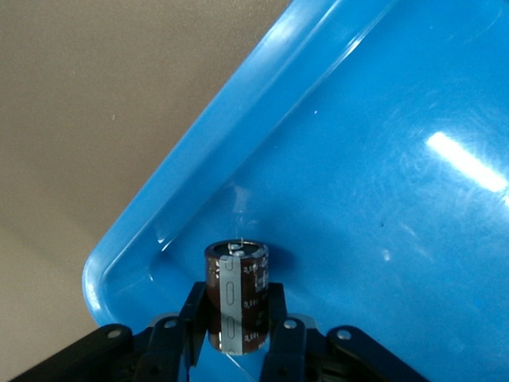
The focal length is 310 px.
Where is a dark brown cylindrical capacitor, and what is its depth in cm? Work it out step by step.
Location: (235, 263)
Edges: (208, 297), (266, 297)
Size in the image = 266 - 208 = 58 px
True size ≈ 2.6 cm
Distance = focal length * true size / size in the image = 310 * 2.6 / 58 = 13.9 cm
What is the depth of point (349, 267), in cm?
15.5
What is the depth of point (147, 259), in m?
0.172
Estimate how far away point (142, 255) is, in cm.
16.4
